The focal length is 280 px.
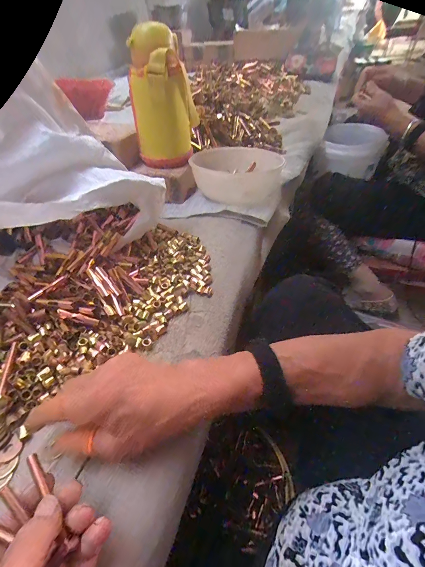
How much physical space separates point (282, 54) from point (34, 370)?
96.1 centimetres

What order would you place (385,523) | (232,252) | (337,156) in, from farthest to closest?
(337,156), (232,252), (385,523)

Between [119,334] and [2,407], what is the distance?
12.0 cm

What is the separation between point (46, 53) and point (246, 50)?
63.0 centimetres

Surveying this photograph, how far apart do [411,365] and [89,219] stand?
433mm

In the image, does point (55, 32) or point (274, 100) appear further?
point (55, 32)

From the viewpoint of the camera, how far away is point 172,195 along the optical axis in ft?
1.575

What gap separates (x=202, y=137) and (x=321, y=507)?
592mm

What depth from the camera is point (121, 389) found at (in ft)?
0.705

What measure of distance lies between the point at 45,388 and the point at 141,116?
40.1cm

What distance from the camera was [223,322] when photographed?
33.0 centimetres

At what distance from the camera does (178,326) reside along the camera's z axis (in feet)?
1.078

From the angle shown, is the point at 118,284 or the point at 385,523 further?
the point at 118,284

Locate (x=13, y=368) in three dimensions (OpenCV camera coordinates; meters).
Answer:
(-0.195, 0.084, 0.276)

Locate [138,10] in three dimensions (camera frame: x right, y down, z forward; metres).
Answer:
(-0.265, -0.977, 1.006)

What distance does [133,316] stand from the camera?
1.088 feet

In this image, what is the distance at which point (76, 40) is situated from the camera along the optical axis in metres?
0.839

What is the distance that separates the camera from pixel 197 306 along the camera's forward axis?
0.344m

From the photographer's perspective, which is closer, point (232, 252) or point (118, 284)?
point (118, 284)

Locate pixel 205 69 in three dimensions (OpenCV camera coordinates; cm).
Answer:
(-2.5, -73.9, 96.7)

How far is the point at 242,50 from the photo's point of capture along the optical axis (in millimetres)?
896

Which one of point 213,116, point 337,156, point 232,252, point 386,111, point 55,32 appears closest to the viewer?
point 232,252

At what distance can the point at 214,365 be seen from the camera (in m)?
0.258
